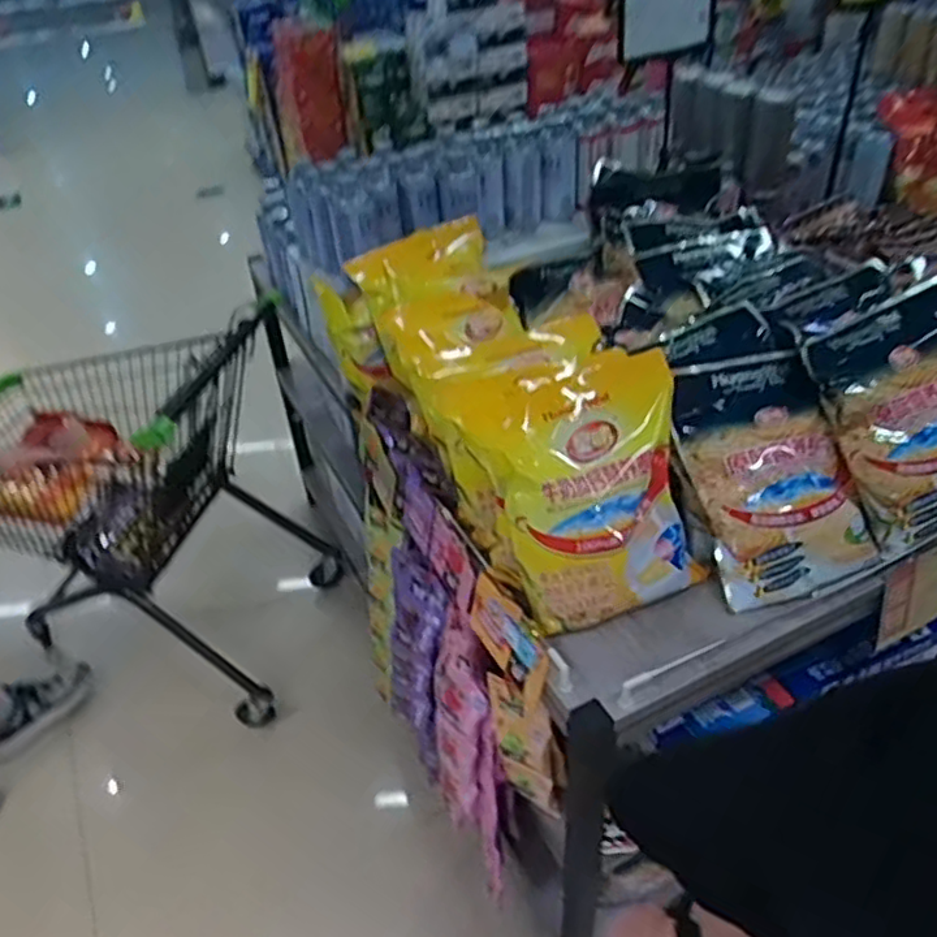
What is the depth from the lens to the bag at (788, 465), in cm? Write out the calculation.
Edges: (726, 361), (805, 597)
True size across the view ≈ 34.7 cm
Size in pixels = √((805 − 726)² + (597 − 361)²) = 249 px
Focal length ≈ 790 px
Distance = focal length × true size / size in pixels = 790 × 34.7 / 249 = 110.1 cm
